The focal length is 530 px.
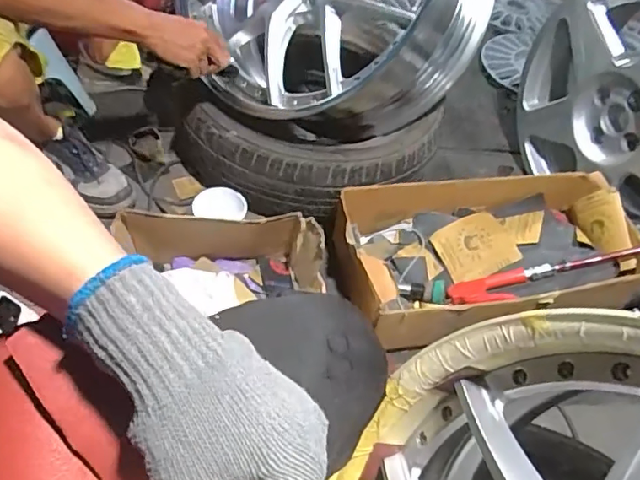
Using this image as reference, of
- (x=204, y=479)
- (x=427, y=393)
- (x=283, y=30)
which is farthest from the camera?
(x=283, y=30)

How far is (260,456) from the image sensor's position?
0.755 ft

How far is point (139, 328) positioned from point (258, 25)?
0.760m

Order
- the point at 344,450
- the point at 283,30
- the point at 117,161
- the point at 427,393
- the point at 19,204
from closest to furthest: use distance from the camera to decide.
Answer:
the point at 19,204
the point at 344,450
the point at 427,393
the point at 283,30
the point at 117,161

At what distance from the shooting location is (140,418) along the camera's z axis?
0.761ft

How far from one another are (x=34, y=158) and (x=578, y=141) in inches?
38.04

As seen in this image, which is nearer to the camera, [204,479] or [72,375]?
[204,479]

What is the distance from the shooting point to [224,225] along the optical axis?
799 mm

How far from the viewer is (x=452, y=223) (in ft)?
3.122

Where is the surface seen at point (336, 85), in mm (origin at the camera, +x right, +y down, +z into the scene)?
(26, -239, 835)

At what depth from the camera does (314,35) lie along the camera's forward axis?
1.150 m

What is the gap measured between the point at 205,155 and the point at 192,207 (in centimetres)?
10.2

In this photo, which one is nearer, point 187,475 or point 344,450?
point 187,475

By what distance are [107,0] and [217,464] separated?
0.697 metres

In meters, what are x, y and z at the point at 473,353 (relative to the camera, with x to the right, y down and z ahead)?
(0.121, 0.090, 0.418)

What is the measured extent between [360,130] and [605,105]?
0.424 m

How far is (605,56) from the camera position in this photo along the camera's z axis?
91.6 centimetres

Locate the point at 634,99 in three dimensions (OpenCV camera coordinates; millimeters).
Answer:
(518, -231, 899)

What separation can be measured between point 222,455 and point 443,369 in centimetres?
26.1

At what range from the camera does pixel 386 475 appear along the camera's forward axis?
0.498 meters

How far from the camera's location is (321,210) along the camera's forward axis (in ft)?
3.157

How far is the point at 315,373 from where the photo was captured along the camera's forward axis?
13.95 inches

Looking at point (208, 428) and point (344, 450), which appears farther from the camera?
point (344, 450)
